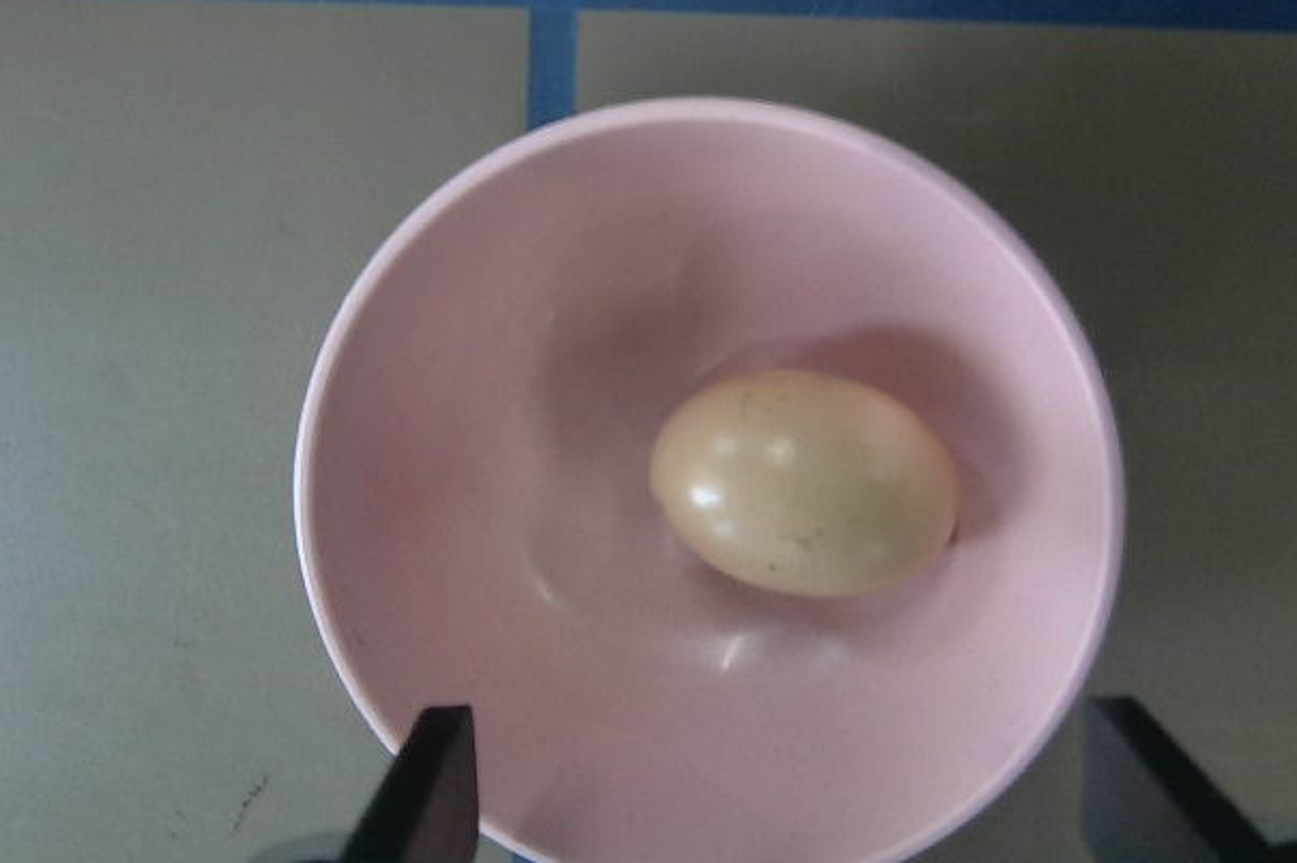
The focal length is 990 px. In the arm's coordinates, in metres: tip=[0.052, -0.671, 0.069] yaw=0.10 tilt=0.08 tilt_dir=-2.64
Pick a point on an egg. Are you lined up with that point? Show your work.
Egg: at (804, 481)
Where the gripper would land: (768, 601)
Error right in the picture ≈ 0.006 m
Error up in the picture ≈ 0.035 m
Picture right, in the arm's axes = (cos(yaw), sin(yaw)) = (cos(0.10), sin(0.10)) = (0.995, 0.100)
Picture up, in the arm's axes = (-sin(yaw), cos(yaw)) = (-0.100, 0.995)
Move = error right * picture right + error up * picture up = 0.006 * (0.995, 0.100) + 0.035 * (-0.100, 0.995) = (0.002, 0.035) m
New position = tip + move = (0.052, -0.671) + (0.002, 0.035) = (0.054, -0.636) m
Distance to move = sqrt(0.002^2 + 0.035^2) = 0.035 m
Lined up (within 0.02 m)? 0.035 >= 0.02, so no
